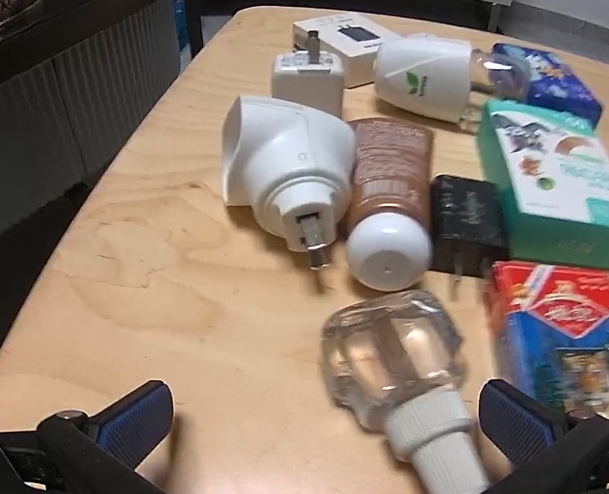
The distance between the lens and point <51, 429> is 0.085 metres.
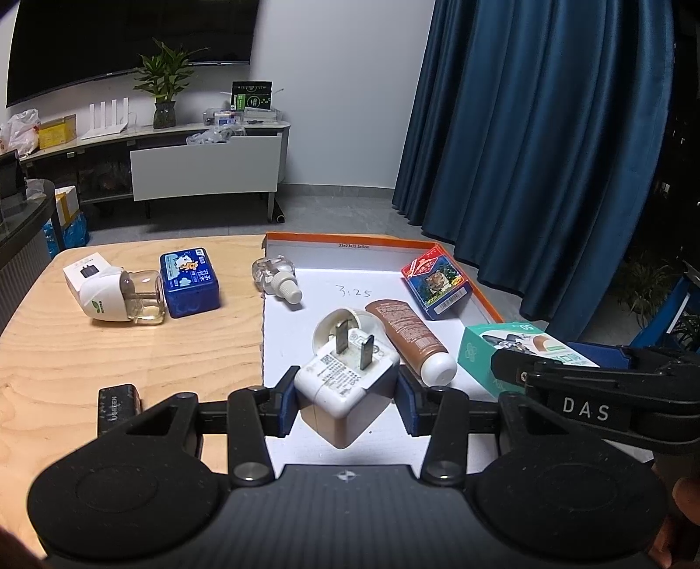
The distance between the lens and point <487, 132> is 1.196 metres.
